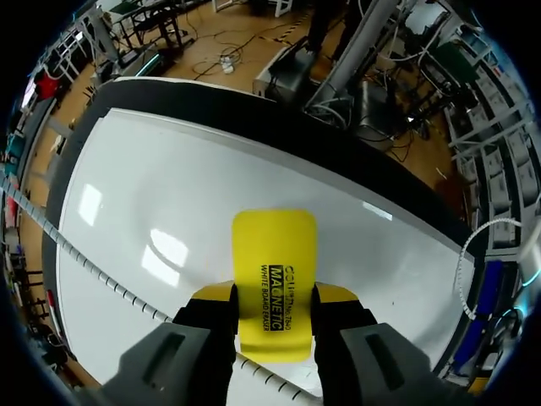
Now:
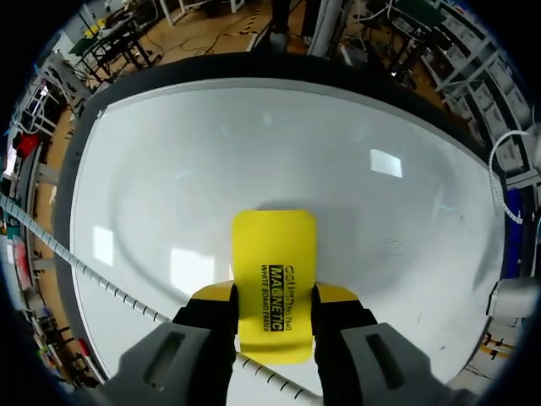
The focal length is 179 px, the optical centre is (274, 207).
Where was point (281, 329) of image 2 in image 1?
moved
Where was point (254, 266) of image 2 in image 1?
moved
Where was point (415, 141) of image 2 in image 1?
[359, 224]
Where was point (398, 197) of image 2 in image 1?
hidden
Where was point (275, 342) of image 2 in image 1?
moved
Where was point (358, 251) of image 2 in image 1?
hidden
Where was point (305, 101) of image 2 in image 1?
[251, 167]
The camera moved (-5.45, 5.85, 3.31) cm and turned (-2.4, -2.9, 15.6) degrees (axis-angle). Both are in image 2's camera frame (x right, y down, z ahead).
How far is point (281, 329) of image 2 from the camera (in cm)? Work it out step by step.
Match in image 1: it moved, so can't triangulate
Estimated depth ≈ 8.6 cm
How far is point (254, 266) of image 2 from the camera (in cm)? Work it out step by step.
Match in image 1: it moved, so can't triangulate
Estimated depth ≈ 9.2 cm
